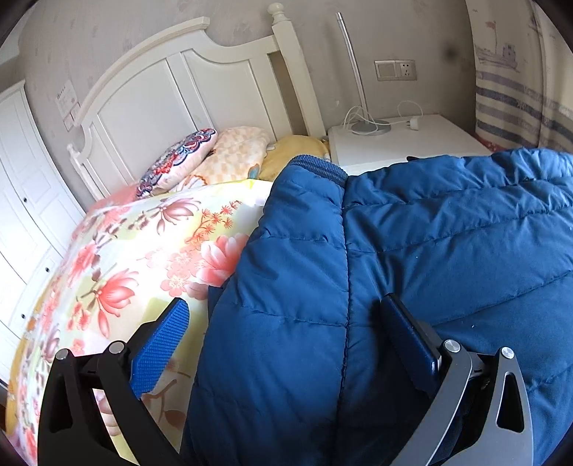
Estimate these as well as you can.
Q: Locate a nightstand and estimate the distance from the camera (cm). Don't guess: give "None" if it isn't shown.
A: (x=402, y=146), 58.9 centimetres
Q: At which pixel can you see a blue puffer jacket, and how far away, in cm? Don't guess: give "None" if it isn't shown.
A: (x=413, y=272), 11.9 centimetres
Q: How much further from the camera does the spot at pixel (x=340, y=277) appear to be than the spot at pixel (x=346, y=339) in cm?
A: 2.4
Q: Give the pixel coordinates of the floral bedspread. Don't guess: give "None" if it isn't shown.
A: (x=135, y=257)
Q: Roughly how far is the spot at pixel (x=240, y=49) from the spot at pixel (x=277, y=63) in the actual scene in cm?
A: 15.4
